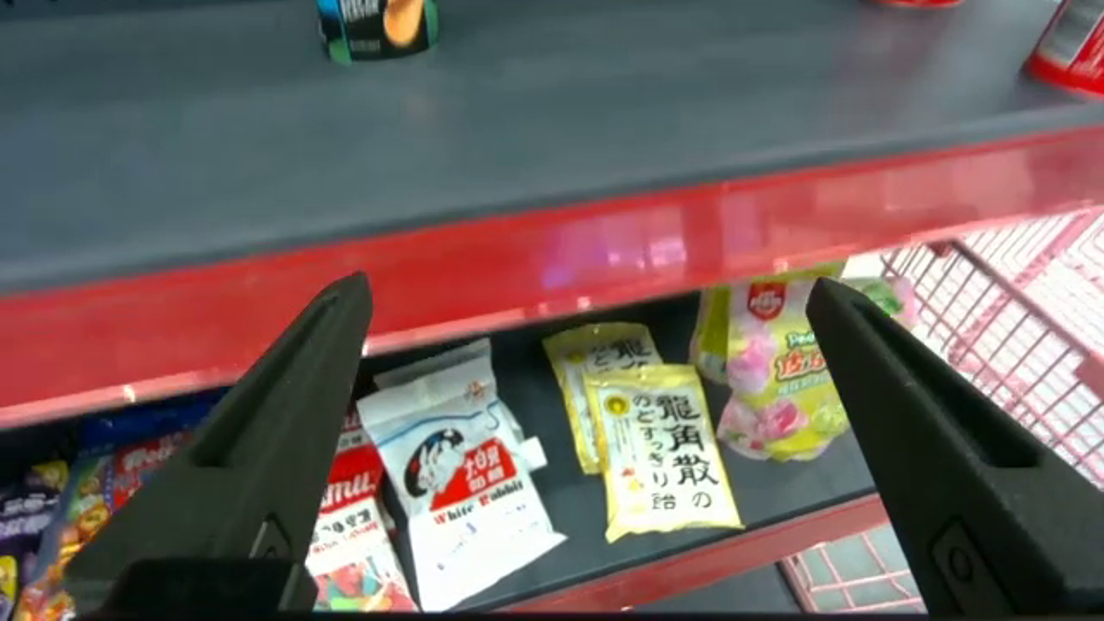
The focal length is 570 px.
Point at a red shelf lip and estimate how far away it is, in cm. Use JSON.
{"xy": [121, 342], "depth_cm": 18.7}
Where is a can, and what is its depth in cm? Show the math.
Location: (370, 28)
Endpoints: (319, 31), (437, 31)
Size in the image = 437 - 319 = 118 px
Real size ~ 6.2 cm
Depth = focal length * real size / size in the image = 570 * 6.2 / 118 = 29.9 cm
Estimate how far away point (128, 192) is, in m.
0.221
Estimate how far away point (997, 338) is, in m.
0.529
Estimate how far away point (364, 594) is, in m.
0.493
